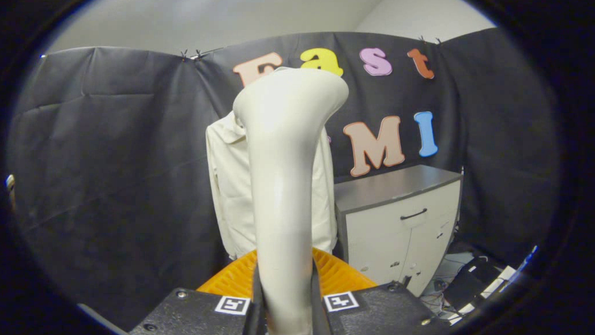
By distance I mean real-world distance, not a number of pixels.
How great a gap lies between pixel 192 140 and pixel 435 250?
1.221 m

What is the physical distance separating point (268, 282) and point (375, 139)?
0.981m

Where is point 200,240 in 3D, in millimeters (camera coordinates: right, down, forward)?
(-397, 348, 653)

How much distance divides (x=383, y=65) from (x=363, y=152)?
2.038 feet

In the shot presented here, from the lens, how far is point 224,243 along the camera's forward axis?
0.626 metres

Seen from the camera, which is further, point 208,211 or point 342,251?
point 208,211

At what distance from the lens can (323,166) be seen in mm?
579

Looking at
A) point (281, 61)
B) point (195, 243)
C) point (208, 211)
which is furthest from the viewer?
point (281, 61)

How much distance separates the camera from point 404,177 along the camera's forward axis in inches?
27.90

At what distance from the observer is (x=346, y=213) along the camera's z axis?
1.801 ft

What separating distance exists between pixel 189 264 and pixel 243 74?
3.511 feet

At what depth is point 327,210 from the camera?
0.577 meters

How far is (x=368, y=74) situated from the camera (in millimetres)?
878

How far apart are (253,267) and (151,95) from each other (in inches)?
33.94

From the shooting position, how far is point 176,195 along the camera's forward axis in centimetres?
62.3

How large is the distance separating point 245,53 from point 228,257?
1.212m

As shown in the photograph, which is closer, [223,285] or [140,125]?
[223,285]

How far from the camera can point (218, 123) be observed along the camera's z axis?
60.9 centimetres

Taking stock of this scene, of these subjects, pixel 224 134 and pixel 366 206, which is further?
pixel 224 134

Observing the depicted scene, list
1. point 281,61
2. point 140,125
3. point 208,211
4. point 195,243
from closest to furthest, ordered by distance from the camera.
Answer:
point 140,125 < point 195,243 < point 208,211 < point 281,61

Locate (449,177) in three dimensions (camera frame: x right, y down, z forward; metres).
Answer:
(0.585, 0.041, 0.546)

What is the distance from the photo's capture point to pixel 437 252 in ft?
1.902

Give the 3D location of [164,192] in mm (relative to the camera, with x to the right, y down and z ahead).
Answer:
(-499, 108, 580)
